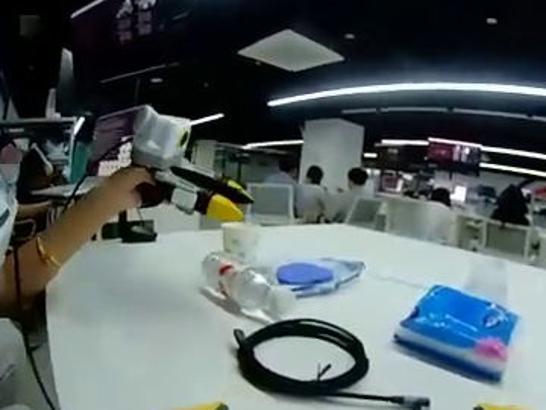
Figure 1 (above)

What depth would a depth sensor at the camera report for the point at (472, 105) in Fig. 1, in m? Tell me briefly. About 4.03 m from the camera.
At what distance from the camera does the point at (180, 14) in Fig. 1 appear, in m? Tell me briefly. Roughly 0.85 m from the viewpoint.
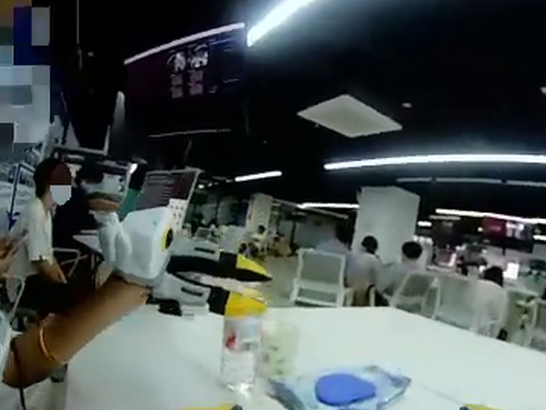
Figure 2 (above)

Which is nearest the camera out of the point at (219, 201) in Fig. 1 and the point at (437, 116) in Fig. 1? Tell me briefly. the point at (219, 201) in Fig. 1
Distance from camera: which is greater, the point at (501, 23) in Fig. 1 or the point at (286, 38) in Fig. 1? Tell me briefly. The point at (286, 38) in Fig. 1 is the farther one.
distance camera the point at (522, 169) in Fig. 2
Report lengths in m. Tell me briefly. Looks like 3.61 m.
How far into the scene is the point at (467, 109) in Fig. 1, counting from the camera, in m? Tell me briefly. About 4.14 m.
